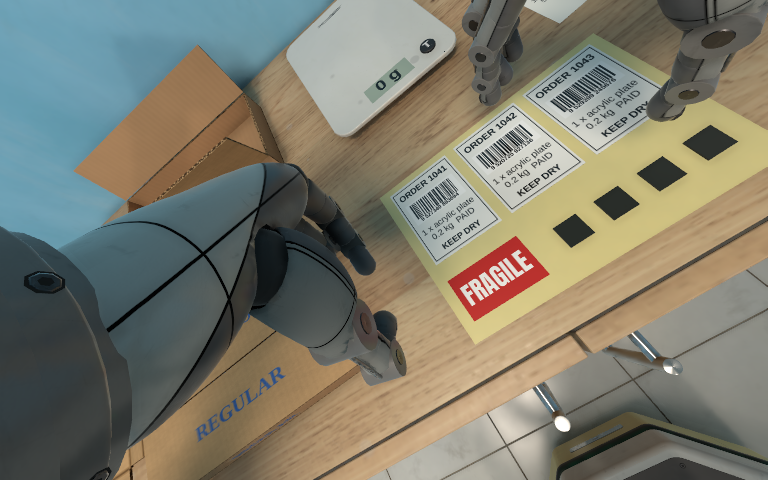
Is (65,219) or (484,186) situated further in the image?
(65,219)

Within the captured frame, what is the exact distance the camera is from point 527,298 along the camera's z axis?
22.4 cm

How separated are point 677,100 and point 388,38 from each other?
29.8 centimetres

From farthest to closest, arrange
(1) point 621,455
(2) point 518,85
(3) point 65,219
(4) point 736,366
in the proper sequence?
(4) point 736,366 → (1) point 621,455 → (3) point 65,219 → (2) point 518,85

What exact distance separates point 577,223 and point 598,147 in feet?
0.224

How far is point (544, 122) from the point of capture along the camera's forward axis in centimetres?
25.7

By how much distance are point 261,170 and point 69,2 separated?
45.5cm

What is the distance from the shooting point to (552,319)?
21.5cm

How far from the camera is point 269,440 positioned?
28.2 cm

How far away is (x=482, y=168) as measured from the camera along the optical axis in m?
0.268

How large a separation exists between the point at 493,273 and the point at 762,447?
1002mm

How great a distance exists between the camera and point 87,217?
1.719 feet

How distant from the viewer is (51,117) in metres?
0.393

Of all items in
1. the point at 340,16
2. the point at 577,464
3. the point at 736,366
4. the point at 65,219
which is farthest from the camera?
the point at 736,366

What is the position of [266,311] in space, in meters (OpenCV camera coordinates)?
(-0.035, 0.021, 0.084)

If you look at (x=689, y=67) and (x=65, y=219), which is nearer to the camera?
(x=689, y=67)

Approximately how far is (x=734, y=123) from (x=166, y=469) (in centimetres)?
56.4

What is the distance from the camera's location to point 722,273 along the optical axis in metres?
0.186

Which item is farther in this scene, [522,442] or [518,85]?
[522,442]

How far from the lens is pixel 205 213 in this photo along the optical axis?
7.0 cm

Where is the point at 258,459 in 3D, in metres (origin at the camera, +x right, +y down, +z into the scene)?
(-0.125, 0.218, 0.281)

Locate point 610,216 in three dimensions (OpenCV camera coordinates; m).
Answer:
(0.173, -0.018, 0.216)

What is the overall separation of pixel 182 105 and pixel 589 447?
108.0cm
